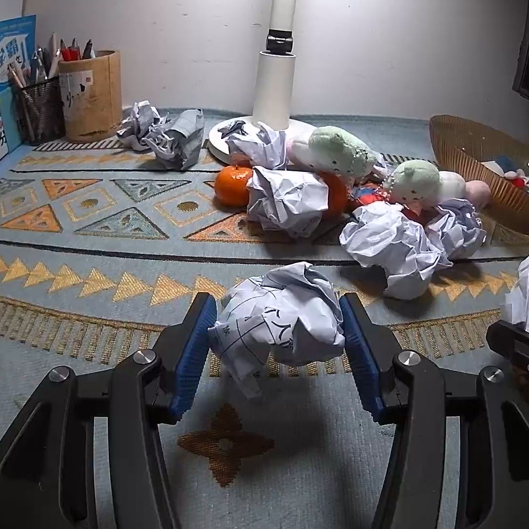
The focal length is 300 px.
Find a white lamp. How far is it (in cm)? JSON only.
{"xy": [277, 91], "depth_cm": 35.1}
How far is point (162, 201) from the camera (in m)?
0.26
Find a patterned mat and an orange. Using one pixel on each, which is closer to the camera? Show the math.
Patterned mat: at (81, 287), depth: about 17.4 cm
Orange: at (233, 186), depth: about 25.0 cm
Depths: 17.4 < 25.0
Answer: patterned mat
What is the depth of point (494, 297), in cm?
20.0
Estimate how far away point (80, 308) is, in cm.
16.0
